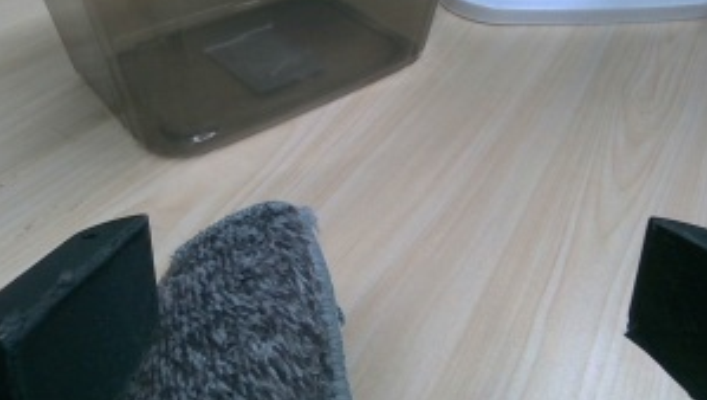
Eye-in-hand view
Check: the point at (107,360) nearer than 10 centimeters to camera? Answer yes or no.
Yes.
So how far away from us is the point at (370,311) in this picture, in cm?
20.4
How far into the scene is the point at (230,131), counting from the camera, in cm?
26.3
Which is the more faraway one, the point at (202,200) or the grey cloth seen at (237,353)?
point at (202,200)
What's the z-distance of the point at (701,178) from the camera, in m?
0.274
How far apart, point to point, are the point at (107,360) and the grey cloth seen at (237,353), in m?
0.059
